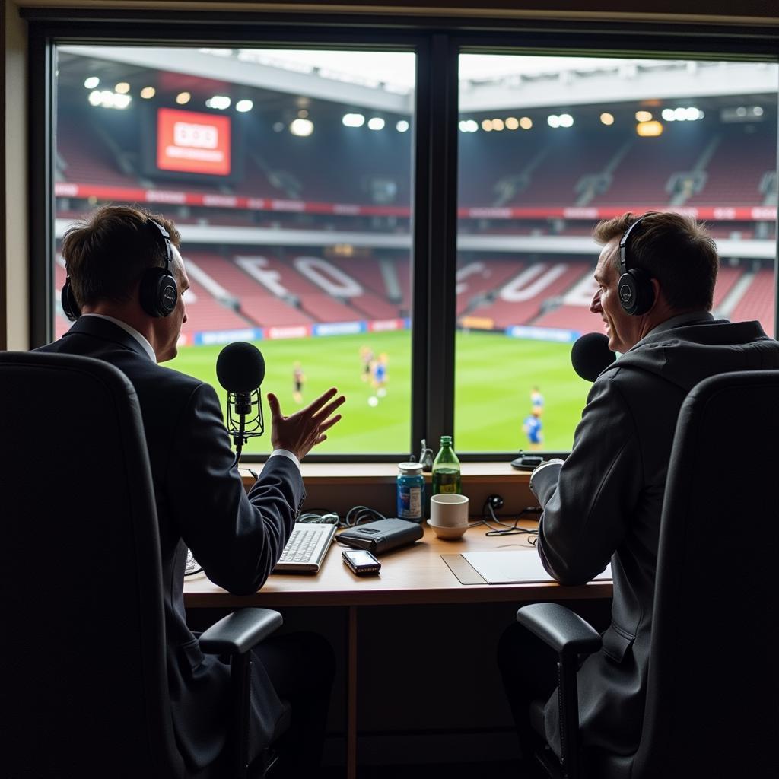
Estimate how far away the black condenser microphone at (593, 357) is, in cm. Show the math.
Opposite edges: (607, 337), (575, 371)
Real span across the line of sight ~ 12.4 cm
Apparent span = sqrt((607 - 575)**2 + (371 - 337)**2) = 47 px
Focal length ~ 710 px
Distance = focal length * real span / apparent span = 710 * 12.4 / 47 = 187.3 cm
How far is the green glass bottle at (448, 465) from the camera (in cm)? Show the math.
Opposite edges: (445, 435), (447, 494)
Real span across the line of sight ~ 16.9 cm
Apparent span = sqrt((447 - 445)**2 + (494 - 435)**2) = 59 px
Distance = focal length * real span / apparent span = 710 * 16.9 / 59 = 203.4 cm
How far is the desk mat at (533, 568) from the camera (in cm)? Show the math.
Opposite edges: (451, 571), (610, 566)
Real span across the line of sight ~ 36.8 cm
Apparent span = sqrt((610 - 451)**2 + (571 - 566)**2) = 159 px
Distance = focal length * real span / apparent span = 710 * 36.8 / 159 = 164.3 cm
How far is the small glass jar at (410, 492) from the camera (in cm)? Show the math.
Opposite edges: (410, 462), (410, 521)
Real span across the line of sight ~ 16.9 cm
Apparent span = 521 - 462 = 59 px
Distance = focal length * real span / apparent span = 710 * 16.9 / 59 = 203.4 cm
